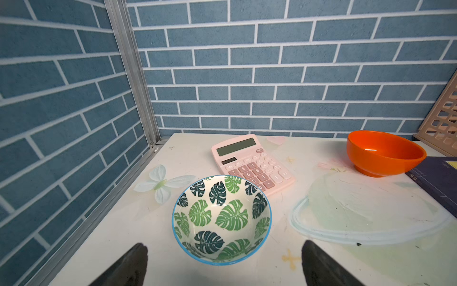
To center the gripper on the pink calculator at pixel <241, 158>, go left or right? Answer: right
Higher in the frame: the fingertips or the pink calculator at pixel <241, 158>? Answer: the pink calculator at pixel <241, 158>
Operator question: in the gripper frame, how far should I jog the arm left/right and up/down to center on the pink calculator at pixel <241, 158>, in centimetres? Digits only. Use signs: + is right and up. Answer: 3.8, -7.4
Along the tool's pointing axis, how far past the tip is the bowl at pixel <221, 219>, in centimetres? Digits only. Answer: 11.2
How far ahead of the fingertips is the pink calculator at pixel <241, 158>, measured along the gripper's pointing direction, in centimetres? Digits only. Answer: 23.2
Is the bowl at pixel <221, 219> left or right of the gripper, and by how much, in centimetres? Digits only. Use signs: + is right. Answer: -0.3
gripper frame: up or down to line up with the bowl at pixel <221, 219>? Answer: down
